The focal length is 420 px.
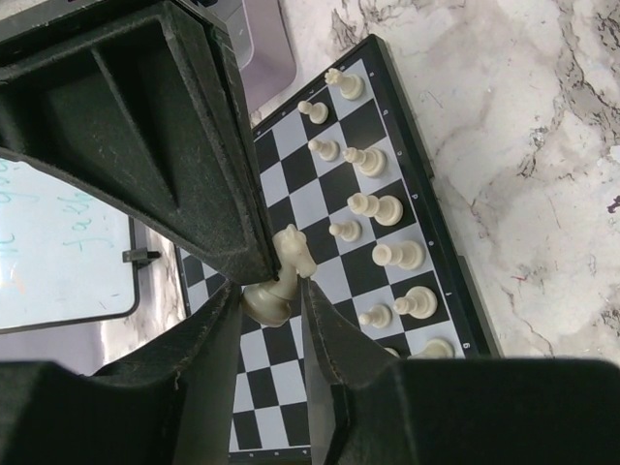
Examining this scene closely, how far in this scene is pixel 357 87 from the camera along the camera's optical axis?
299mm

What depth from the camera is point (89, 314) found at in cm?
46.4

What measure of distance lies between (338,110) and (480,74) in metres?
0.098

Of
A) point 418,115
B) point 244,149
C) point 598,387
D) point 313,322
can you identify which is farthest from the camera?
point 418,115

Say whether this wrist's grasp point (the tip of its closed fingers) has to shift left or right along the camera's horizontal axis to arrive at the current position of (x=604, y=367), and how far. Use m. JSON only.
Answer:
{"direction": "right", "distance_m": 0.039}

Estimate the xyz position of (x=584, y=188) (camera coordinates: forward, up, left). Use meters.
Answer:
(0.228, 0.023, -0.146)

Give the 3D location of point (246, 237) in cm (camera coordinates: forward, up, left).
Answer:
(12.8, -0.2, 1.9)

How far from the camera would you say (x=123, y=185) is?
0.129 m

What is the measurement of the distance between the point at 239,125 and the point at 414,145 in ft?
0.563

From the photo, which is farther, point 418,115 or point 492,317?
point 418,115

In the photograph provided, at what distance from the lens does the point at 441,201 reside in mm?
278

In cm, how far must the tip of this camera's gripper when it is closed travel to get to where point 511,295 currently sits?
16.5

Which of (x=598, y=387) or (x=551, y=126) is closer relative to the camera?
(x=598, y=387)

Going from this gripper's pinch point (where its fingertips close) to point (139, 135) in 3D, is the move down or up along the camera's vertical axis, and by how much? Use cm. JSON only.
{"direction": "up", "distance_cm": 4.8}

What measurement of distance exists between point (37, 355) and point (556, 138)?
2.064 feet

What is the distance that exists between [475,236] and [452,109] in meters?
0.084

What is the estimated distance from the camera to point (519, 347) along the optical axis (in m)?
0.243

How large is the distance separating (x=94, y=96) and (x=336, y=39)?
262mm

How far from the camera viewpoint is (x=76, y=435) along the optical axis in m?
0.038

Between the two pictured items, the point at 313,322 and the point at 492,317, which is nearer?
the point at 313,322

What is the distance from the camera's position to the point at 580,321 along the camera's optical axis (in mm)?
226

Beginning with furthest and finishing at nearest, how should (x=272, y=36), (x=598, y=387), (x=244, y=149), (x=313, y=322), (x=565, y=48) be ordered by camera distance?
(x=272, y=36), (x=565, y=48), (x=244, y=149), (x=313, y=322), (x=598, y=387)

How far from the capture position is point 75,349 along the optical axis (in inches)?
22.79

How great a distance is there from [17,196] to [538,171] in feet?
1.720

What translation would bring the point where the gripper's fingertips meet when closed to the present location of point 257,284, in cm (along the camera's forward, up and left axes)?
(-1.2, 0.4, 0.3)

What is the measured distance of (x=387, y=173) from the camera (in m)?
0.285

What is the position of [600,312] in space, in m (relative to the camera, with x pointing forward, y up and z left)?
(0.220, -0.041, -0.149)
